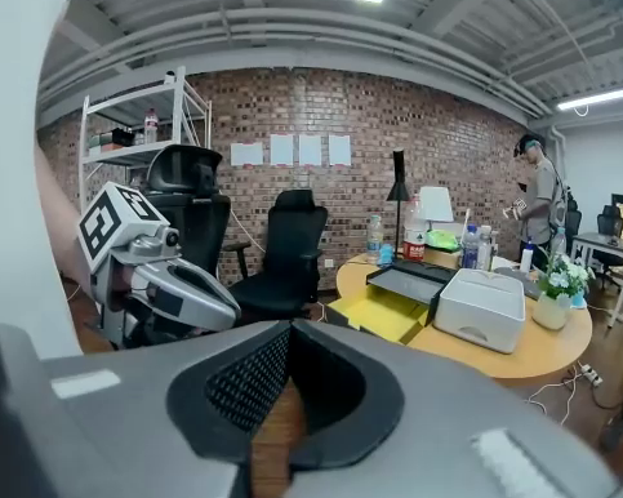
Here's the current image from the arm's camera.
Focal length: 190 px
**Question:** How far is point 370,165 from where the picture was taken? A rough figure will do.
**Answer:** The camera is 181cm from point 370,165.

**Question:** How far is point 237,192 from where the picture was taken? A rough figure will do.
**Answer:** Roughly 169cm from the viewpoint.

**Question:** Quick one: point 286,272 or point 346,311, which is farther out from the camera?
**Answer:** Farther: point 286,272

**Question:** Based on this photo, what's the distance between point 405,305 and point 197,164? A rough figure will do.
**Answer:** Close to 83cm.

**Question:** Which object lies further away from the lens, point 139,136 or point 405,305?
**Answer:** That's point 139,136.

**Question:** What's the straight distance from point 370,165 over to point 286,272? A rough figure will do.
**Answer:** Approximately 132cm.

